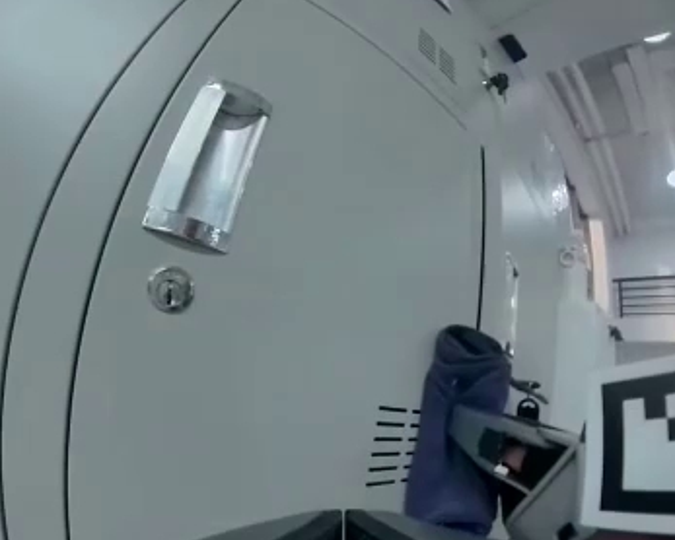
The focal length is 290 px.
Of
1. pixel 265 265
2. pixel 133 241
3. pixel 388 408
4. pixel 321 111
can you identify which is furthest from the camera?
pixel 321 111

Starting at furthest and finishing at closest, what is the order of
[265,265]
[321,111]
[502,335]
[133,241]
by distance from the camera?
[502,335], [321,111], [265,265], [133,241]

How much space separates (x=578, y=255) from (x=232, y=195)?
66.2 cm

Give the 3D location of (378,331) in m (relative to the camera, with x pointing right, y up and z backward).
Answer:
(0.028, -0.040, -0.193)

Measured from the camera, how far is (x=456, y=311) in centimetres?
25.2

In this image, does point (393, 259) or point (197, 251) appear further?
point (393, 259)

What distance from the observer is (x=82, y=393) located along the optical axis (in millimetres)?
93

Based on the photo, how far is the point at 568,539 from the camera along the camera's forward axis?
65 millimetres

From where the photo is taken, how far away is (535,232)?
1.412 feet

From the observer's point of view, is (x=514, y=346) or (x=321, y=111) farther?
(x=514, y=346)

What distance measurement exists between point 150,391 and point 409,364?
0.17m

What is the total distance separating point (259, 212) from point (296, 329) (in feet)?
0.22

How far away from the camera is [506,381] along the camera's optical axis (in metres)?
0.20

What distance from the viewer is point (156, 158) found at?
13.8 centimetres

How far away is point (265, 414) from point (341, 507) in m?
0.09

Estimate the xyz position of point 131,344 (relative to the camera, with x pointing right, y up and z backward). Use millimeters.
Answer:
(-91, -28, -111)

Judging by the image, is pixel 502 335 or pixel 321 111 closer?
pixel 321 111

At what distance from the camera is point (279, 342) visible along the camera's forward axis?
0.498 feet

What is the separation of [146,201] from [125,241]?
2.3cm

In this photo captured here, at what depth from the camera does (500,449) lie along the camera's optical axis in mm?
130

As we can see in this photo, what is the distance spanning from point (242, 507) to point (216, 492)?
1.8 centimetres

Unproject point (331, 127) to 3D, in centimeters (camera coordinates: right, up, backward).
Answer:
(-0.4, 10.2, -21.1)

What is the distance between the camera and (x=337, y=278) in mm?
183
